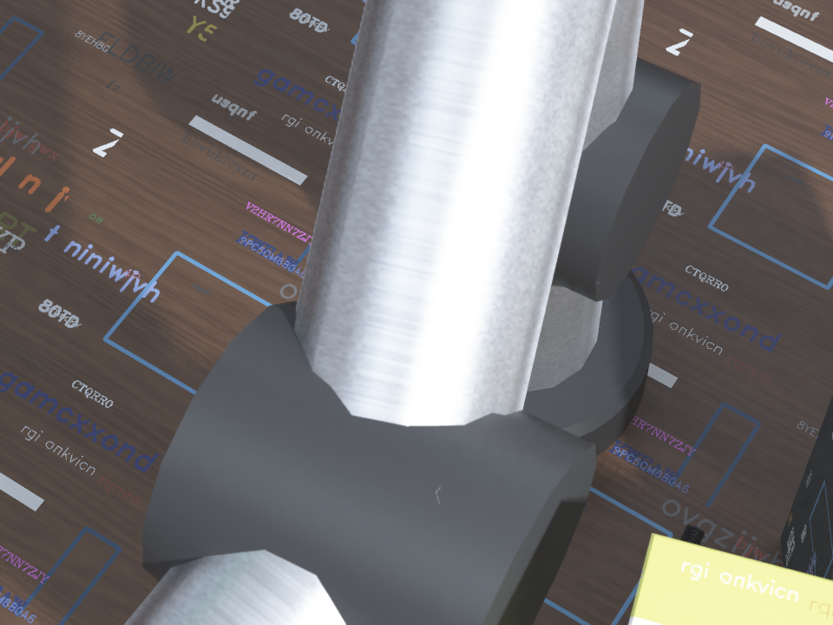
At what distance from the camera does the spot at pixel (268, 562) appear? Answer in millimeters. 485
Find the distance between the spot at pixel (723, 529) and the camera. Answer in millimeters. 792
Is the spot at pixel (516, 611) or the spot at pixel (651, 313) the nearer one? spot at pixel (516, 611)
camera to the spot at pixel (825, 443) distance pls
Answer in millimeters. 698
